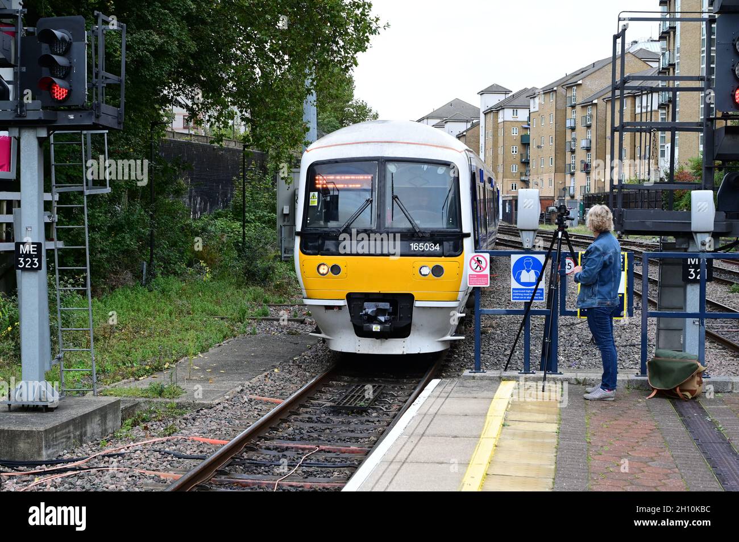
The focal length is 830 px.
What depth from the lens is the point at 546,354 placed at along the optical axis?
8703 mm

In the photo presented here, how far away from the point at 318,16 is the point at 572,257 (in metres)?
11.1

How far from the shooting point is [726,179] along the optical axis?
8.02 meters

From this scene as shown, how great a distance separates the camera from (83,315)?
13.7 meters

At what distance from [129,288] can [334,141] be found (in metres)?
8.12

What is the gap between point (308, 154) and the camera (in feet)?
35.9

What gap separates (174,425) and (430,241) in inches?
153

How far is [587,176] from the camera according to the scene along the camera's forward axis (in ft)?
246

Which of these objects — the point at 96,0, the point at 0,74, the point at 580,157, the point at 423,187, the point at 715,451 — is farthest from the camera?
the point at 580,157

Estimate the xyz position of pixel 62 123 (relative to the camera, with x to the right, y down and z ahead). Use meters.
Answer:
(-2.70, -1.30, 7.27)

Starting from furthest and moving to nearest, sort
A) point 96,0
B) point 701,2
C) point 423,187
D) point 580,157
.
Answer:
1. point 580,157
2. point 701,2
3. point 96,0
4. point 423,187

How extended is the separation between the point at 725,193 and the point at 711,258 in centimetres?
69

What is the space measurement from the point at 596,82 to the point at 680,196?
152 feet

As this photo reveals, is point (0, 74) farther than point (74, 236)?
No

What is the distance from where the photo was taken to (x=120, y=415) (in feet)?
26.5

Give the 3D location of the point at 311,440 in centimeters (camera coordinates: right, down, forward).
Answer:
(-54, 157, 768)

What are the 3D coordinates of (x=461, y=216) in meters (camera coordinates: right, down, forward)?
(1.15, -0.69, 10.34)

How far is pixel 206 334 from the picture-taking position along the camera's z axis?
42.9 ft

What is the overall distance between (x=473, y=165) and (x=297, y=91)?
7.49 m

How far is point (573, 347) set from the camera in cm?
1228

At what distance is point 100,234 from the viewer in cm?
1678

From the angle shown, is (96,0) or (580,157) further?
(580,157)

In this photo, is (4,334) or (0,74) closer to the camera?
(0,74)
